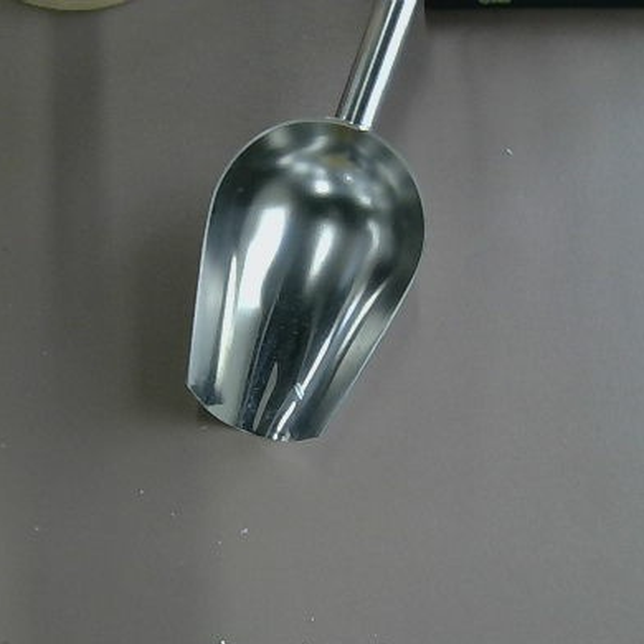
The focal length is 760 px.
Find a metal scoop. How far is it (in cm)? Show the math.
Position in the image: (314, 223)
Endpoints: (213, 198), (423, 232)
Size in the image = sqrt((423 - 213)^2 + (232 - 198)^2) = 213 px
Physical size ≈ 9.3 cm
Distance from the camera = focal length * physical size / size in the image = 760 * 9.3 / 213 = 33.2 cm
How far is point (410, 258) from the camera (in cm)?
33.8
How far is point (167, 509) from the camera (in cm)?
37.4
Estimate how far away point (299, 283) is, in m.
0.346
